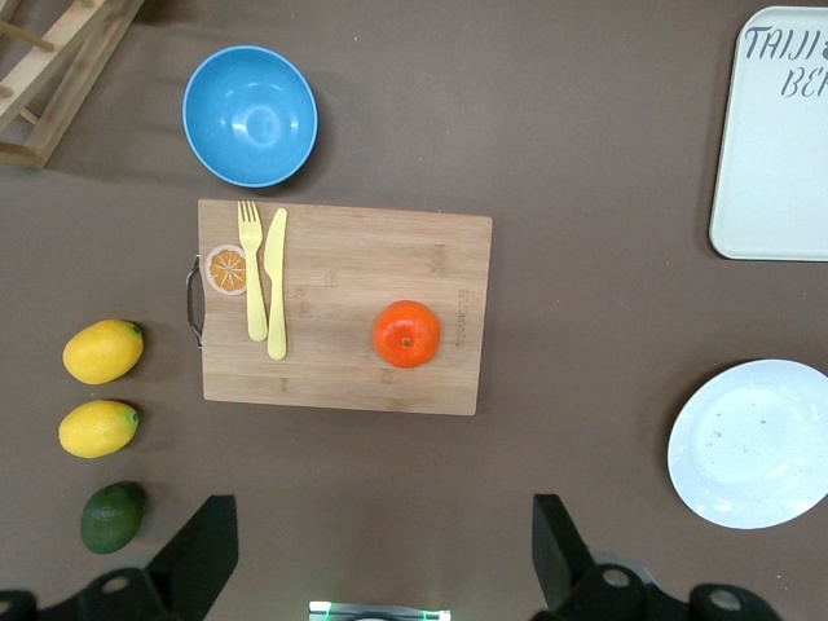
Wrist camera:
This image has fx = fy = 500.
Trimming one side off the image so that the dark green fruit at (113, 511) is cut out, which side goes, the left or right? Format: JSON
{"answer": "left"}
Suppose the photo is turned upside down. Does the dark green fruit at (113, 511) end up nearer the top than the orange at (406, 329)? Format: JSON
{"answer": "yes"}
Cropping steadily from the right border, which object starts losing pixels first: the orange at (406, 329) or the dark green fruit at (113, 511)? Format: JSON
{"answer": "the orange"}
